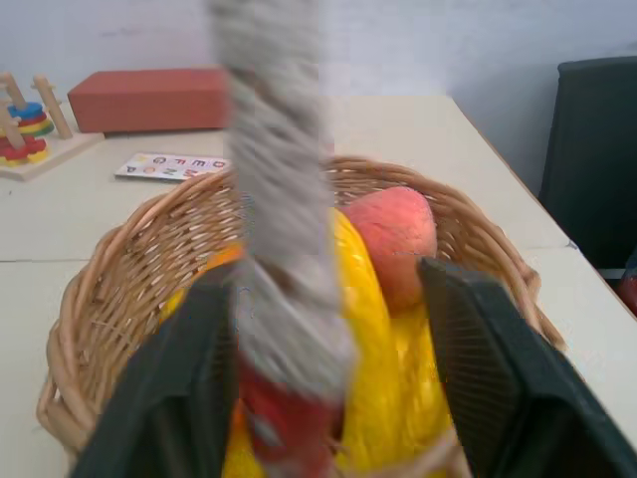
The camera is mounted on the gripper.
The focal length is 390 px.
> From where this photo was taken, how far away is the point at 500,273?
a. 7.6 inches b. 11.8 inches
a.
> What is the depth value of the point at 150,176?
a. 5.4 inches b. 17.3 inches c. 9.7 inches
b.
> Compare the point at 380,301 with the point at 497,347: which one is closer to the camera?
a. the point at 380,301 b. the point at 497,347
b.
